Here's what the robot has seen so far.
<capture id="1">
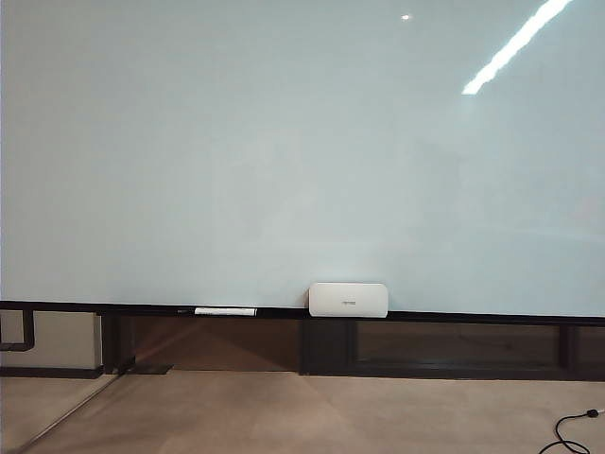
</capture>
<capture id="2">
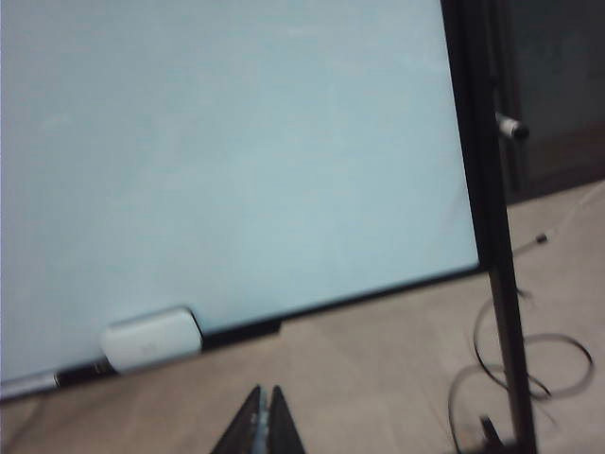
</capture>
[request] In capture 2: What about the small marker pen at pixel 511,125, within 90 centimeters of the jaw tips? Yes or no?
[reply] Yes.
